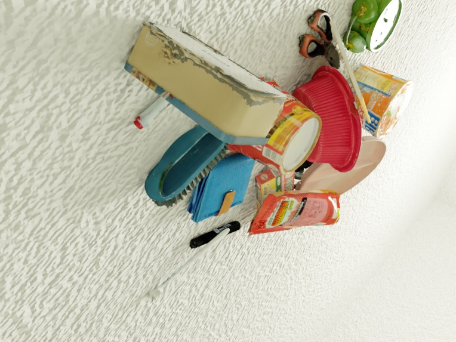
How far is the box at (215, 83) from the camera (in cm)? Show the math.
Opposite edges: (134, 42), (271, 129)
True size parallel to the image plane ~ 17.3 cm
Size in the image = sqrt((271 - 134)**2 + (129 - 42)**2) = 162 px
Focal length ~ 550 px
Depth = focal length * true size / size in the image = 550 * 17.3 / 162 = 58.7 cm
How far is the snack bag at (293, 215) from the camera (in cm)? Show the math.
Opposite edges: (253, 218), (340, 207)
True size parallel to the image plane ~ 17.8 cm
Size in the image = sqrt((340 - 253)**2 + (218 - 207)**2) = 88 px
Depth = focal length * true size / size in the image = 550 * 17.8 / 88 = 111.2 cm
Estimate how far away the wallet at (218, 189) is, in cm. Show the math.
Opposite edges: (251, 158), (193, 221)
True size parallel to the image plane ~ 14.2 cm
Size in the image = sqrt((251 - 193)**2 + (221 - 158)**2) = 86 px
Depth = focal length * true size / size in the image = 550 * 14.2 / 86 = 90.8 cm
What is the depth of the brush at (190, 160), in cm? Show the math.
Opposite edges: (213, 135), (150, 198)
True size parallel to the image plane ~ 12.2 cm
Size in the image = sqrt((213 - 150)**2 + (198 - 135)**2) = 89 px
Depth = focal length * true size / size in the image = 550 * 12.2 / 89 = 75.4 cm
